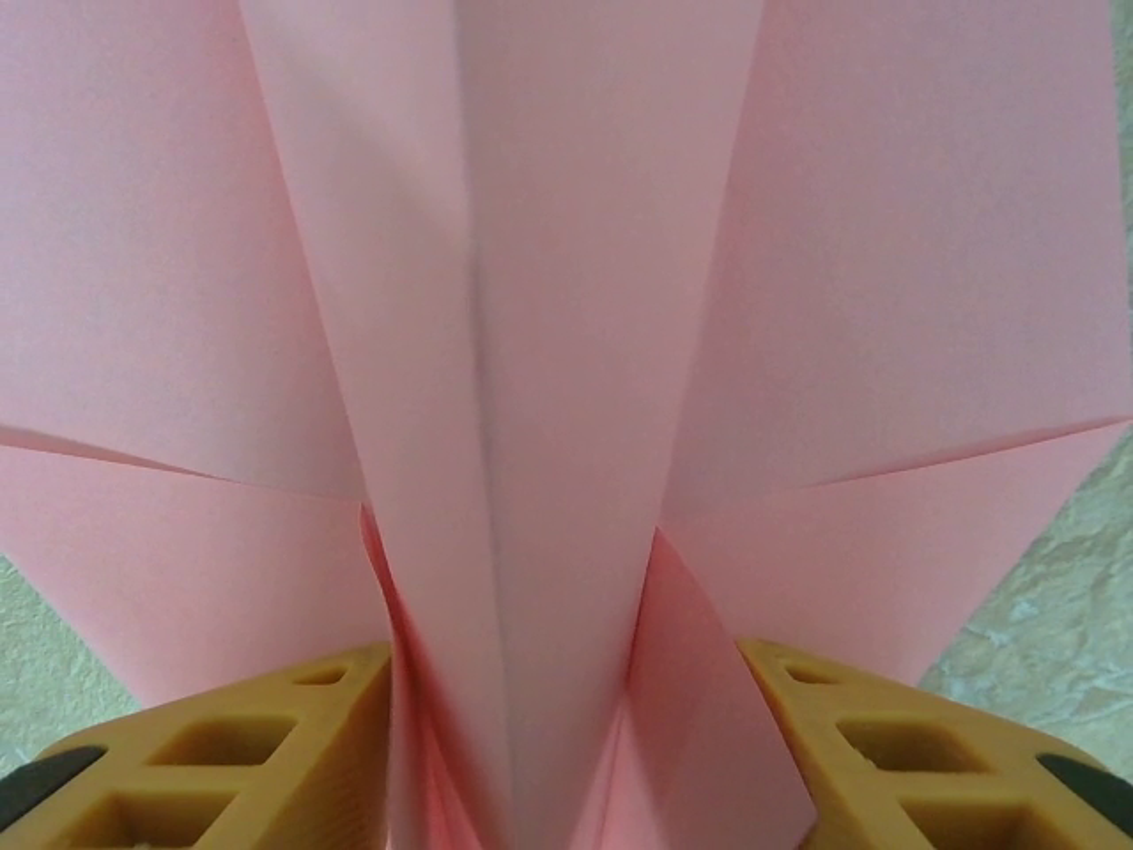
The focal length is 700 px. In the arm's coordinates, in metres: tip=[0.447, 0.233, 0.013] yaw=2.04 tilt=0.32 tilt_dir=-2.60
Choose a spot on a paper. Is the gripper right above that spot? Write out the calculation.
Paper: pixel (549, 284)
Where the gripper would land: (567, 672)
Gap right in the picture ≈ -0.001 m
Gap up in the picture ≈ 0.051 m
Picture right, in the arm's axes = (cos(yaw), sin(yaw)) = (cos(2.04), sin(2.04)) = (-0.452, 0.892)
Picture up, in the arm's axes = (-sin(yaw), cos(yaw)) = (-0.892, -0.452)
Move = gap right * picture right + gap up * picture up = -0.001 * (-0.452, 0.892) + 0.051 * (-0.892, -0.452) = (-0.045, -0.024) m
New position = tip + move = (0.447, 0.233) + (-0.045, -0.024) = (0.402, 0.209) m
Distance to move = sqrt((-0.045)^2 + (-0.024)^2) = 0.051 m
Lined up (within 0.02 m)? 0.051 >= 0.02, so no
